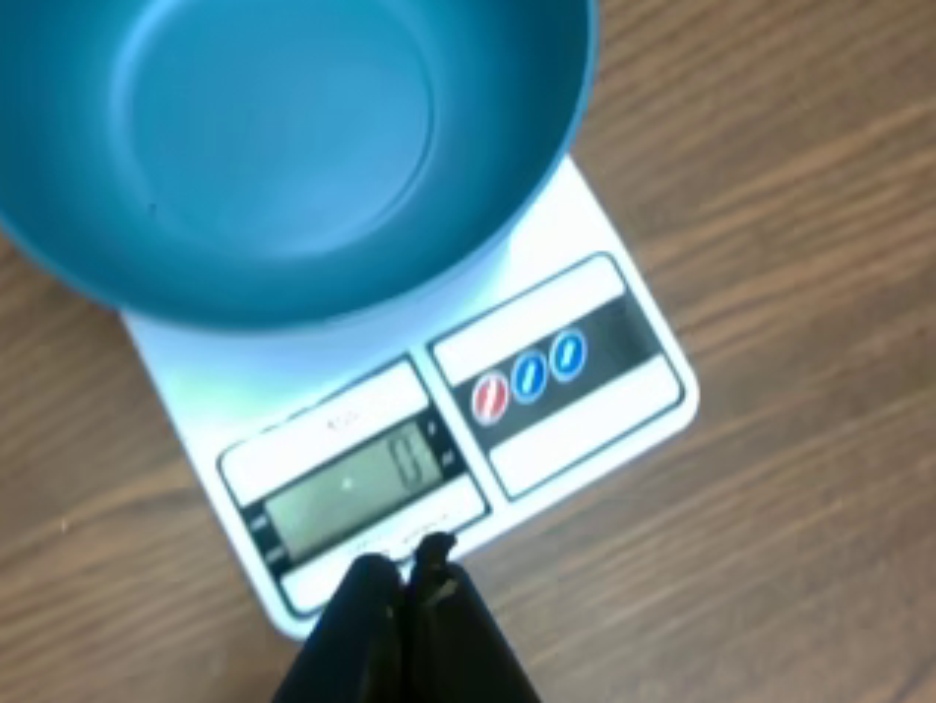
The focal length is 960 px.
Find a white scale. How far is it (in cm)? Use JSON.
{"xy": [405, 423], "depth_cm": 29.7}
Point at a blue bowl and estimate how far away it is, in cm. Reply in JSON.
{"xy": [270, 22], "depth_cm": 30.4}
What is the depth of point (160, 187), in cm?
29.0
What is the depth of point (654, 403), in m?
0.30
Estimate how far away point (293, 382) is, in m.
0.29
